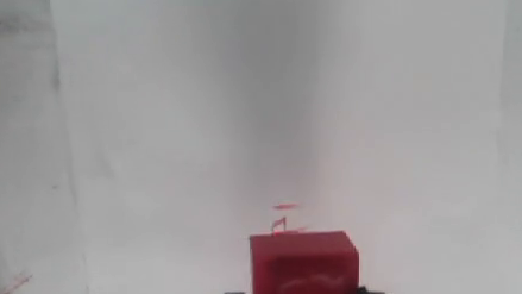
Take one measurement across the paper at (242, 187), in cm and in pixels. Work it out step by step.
Real size ≈ 10.6 cm
Edge pixels: (76, 188), (496, 186)
Size in pixels = sqrt((496 - 76)^2 + (188 - 186)^2) = 420 px
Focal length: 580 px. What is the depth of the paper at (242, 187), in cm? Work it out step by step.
Depth = focal length * real size / size in pixels = 580 * 10.6 / 420 = 14.6 cm
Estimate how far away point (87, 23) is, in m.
0.133
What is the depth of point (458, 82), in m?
0.148
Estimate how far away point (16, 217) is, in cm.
14.0
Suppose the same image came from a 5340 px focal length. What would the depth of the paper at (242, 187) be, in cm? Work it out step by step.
Depth = focal length * real size / size in pixels = 5340 * 10.6 / 420 = 134.8 cm
